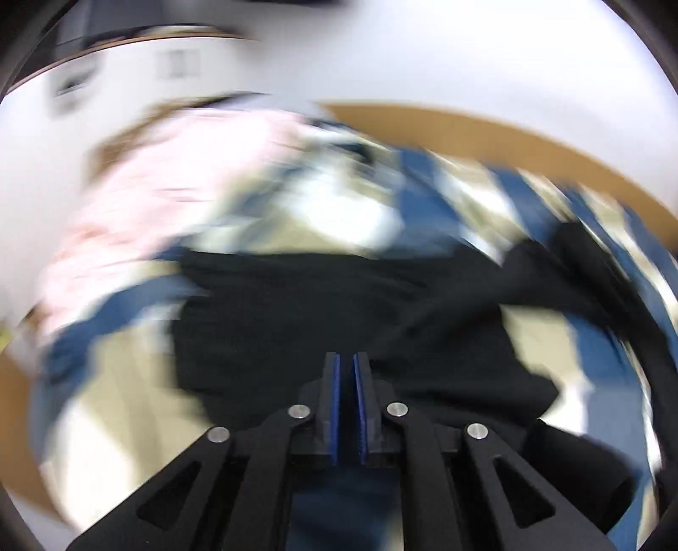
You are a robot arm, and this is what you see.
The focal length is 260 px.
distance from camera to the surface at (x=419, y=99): 74.7 cm
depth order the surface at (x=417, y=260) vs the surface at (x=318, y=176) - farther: the surface at (x=318, y=176)
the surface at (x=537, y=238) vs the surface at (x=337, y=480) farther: the surface at (x=537, y=238)
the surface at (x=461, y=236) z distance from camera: 40.3 cm
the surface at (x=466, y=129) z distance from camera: 74.2 cm
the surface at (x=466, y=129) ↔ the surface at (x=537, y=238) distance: 56.6 cm
